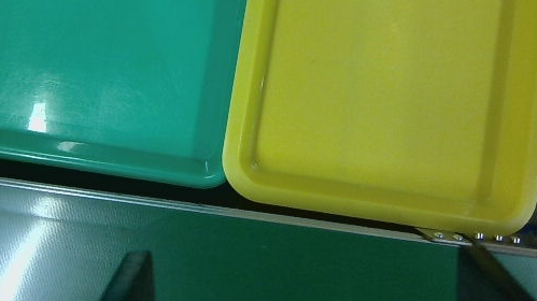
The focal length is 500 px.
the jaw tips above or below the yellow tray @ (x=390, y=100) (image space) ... below
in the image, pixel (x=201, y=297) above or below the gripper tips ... below
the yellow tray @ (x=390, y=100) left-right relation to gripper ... right
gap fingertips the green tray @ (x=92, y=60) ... 32.7 cm
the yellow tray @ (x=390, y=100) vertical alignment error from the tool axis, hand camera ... up: 0.8 cm
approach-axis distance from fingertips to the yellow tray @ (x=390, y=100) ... 28.3 cm
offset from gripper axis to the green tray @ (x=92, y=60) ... left: 16.3 cm, up: 4.3 cm
